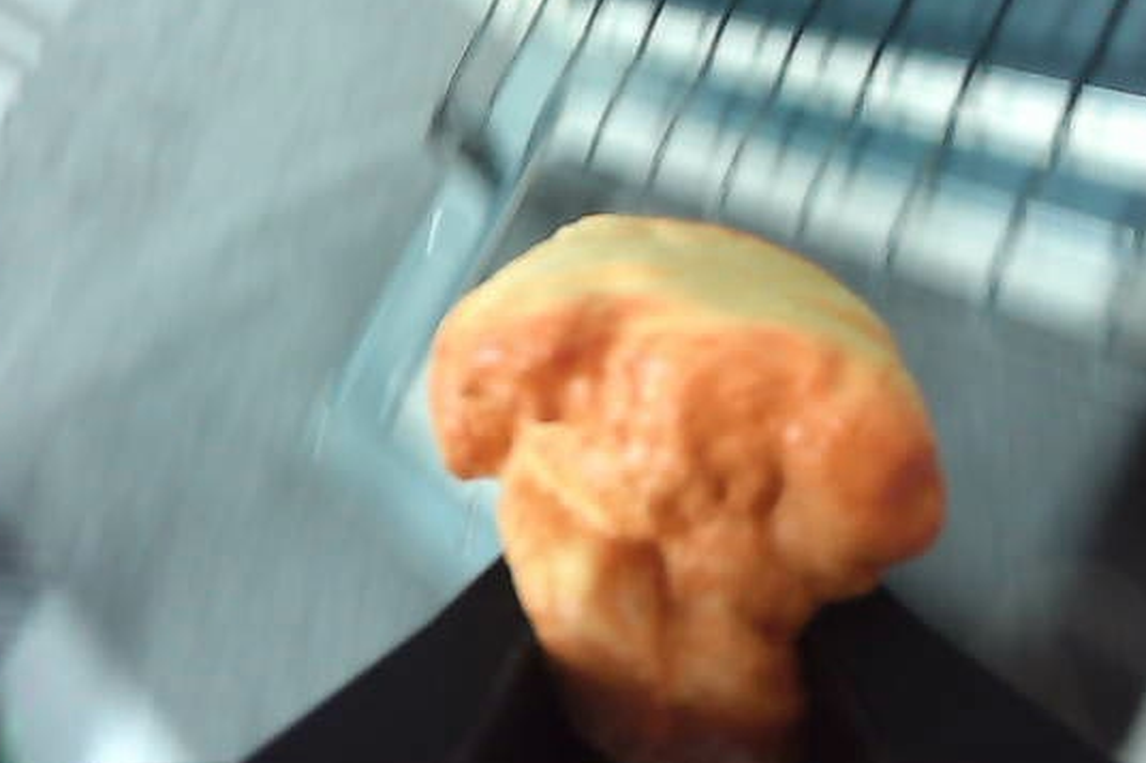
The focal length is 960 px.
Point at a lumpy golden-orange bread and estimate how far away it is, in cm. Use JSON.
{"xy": [700, 422], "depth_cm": 8.0}
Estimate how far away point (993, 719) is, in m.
0.071
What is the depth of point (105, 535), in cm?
42.4
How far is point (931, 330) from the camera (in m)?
0.272
